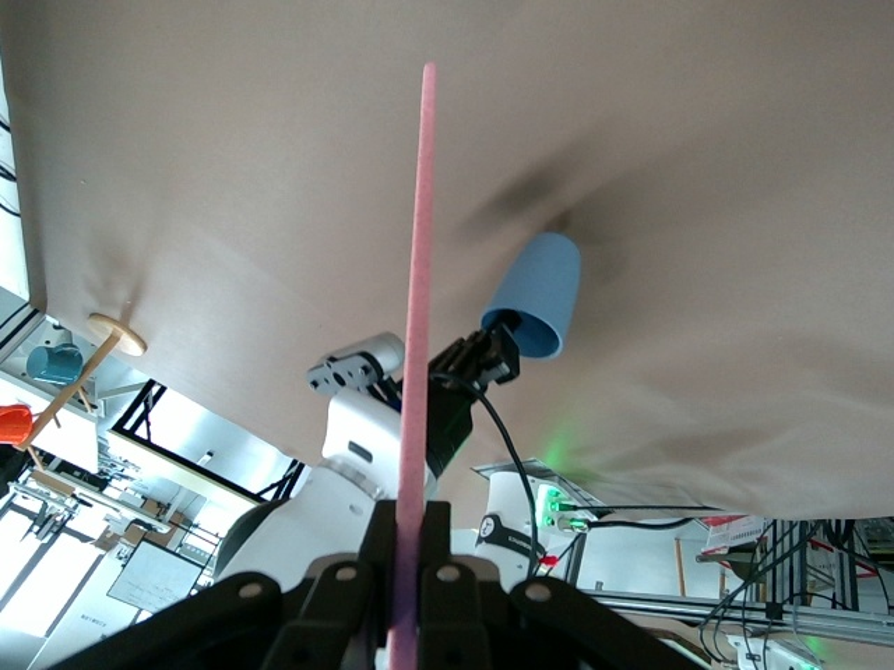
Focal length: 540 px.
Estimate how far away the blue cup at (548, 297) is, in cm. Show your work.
Actual size ≈ 6.3 cm
Edges: (507, 274), (571, 311)
Apparent size = √((571 - 507)² + (311 - 274)²) = 74 px
Distance = focal length × actual size / apparent size = 540 × 6.3 / 74 = 46.0 cm
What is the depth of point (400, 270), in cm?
67.3
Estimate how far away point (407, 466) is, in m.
0.15
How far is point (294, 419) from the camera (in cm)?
125.1
